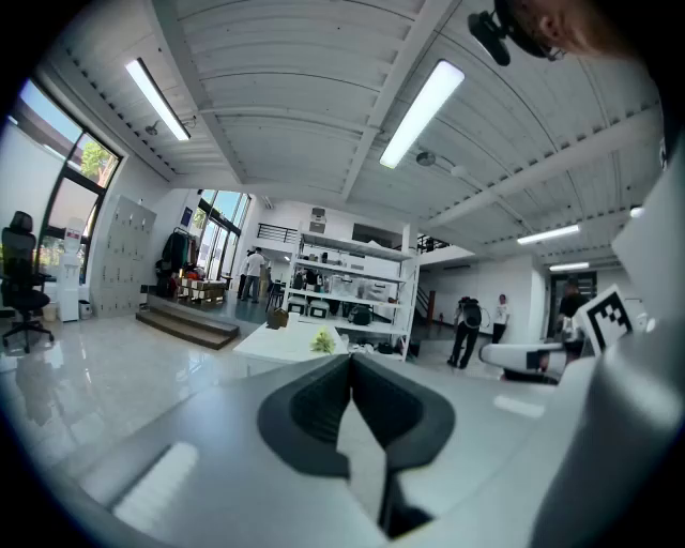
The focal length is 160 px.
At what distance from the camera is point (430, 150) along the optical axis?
1.468 m

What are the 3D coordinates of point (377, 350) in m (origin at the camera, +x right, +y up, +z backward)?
(0.516, -1.225, -2.426)

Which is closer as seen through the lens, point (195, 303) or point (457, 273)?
point (195, 303)

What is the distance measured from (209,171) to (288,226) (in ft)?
12.602

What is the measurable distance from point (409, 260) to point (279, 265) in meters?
5.462

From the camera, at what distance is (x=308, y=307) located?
220.3cm

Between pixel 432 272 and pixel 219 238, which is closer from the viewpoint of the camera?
pixel 219 238

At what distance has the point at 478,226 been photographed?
9.181 ft

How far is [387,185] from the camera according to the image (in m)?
2.329

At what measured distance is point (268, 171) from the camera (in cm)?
228.9

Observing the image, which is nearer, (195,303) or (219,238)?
(195,303)

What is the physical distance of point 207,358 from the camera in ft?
4.766

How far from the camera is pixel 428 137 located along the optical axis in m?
1.304

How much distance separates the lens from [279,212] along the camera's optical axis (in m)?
5.945

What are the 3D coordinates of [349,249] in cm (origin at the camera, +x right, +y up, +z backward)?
(7.4, 42.3, -275.1)

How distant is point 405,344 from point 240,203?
7109mm

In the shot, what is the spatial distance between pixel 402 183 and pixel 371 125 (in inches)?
45.32
